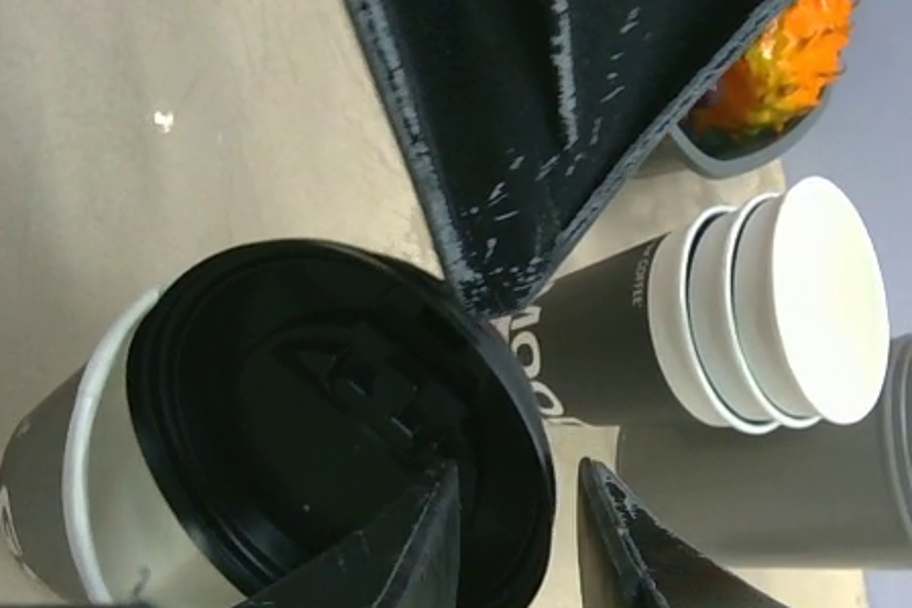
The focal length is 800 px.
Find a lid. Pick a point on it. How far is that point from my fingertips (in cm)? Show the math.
Where the fingertips would meet: pixel (517, 477), depth ≈ 14.9 cm
Lid: pixel (308, 373), depth ≈ 15.6 cm
Ahead = object depth − fingertip depth = 15.6 − 14.9 = 0.7 cm
Right of the fingertips ≈ -4.1 cm
Down from the fingertips ≈ -1.9 cm
Distance = √(ahead² + right² + down²) = √(0.7² + (-4.1)² + (-1.9)²) = 4.6 cm
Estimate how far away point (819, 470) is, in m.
0.34
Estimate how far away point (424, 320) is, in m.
0.14
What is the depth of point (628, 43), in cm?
10.5
